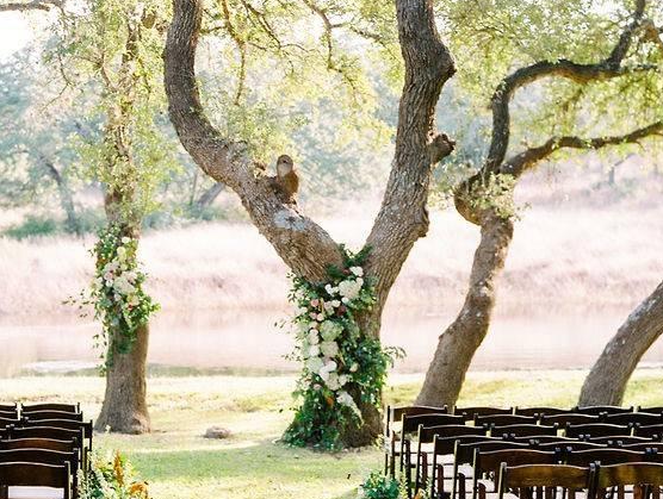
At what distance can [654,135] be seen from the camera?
19859mm

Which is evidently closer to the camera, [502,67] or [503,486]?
[503,486]

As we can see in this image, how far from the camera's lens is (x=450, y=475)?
10429 millimetres

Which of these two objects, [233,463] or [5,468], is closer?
[5,468]

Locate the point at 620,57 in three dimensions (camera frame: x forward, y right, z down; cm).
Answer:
(1885, 406, -270)

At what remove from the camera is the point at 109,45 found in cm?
1710

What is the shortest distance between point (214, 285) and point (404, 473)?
29458 mm

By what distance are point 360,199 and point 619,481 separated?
47.6m

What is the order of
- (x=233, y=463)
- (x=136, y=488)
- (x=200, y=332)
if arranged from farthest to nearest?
1. (x=200, y=332)
2. (x=233, y=463)
3. (x=136, y=488)

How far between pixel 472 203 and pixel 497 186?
0.60 metres

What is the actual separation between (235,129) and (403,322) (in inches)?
833

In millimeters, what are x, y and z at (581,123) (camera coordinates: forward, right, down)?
(21572, 4018, -2037)

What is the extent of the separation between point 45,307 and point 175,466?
2657cm

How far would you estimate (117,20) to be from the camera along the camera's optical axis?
1688 cm

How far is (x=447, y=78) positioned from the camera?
16170 millimetres

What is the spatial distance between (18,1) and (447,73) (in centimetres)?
686

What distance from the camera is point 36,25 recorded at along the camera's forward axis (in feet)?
64.9

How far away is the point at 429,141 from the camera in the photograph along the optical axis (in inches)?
636

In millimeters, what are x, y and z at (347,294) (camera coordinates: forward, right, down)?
(15673, 188, 534)

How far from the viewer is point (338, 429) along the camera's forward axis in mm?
15803

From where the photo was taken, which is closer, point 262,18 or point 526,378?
point 262,18

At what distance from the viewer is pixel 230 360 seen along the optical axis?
31.5 meters

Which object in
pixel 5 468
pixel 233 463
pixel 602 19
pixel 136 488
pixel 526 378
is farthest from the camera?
pixel 526 378
